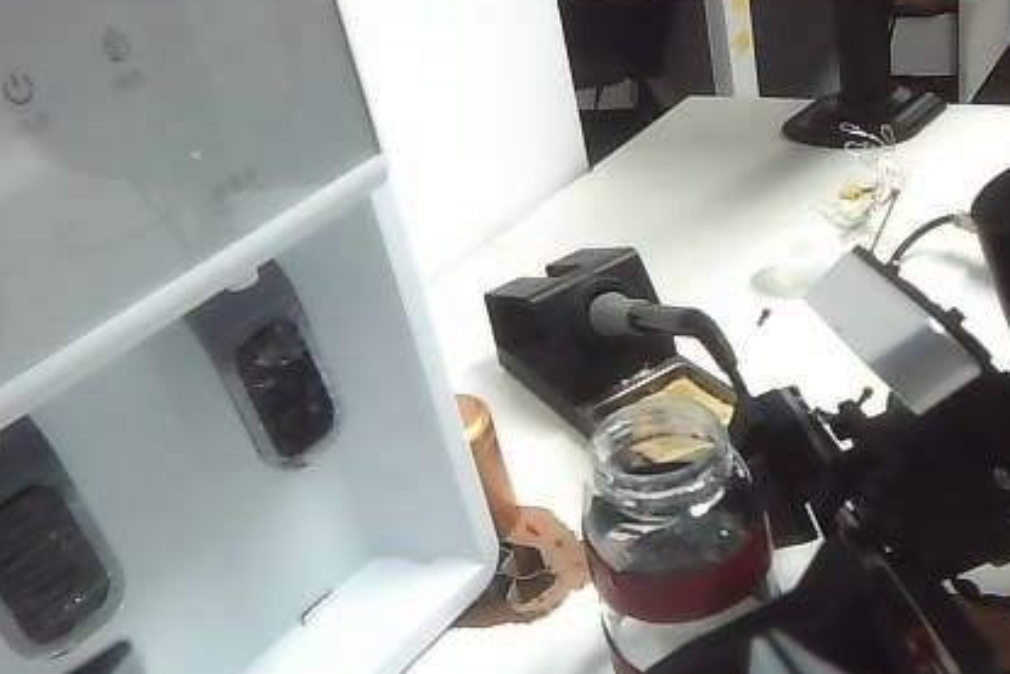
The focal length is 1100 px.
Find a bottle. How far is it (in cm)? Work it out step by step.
Pixel: (675, 529)
Opposite edges: (600, 589), (771, 552)
Size in pixels = sqrt((771 - 600)**2 + (589 - 552)**2) = 175 px
Real size ~ 5.8 cm
Distance from the camera = focal length * real size / size in pixels = 1100 * 5.8 / 175 = 36.5 cm
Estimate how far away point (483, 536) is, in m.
0.499
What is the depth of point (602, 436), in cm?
37.4
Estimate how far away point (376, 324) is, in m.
0.445
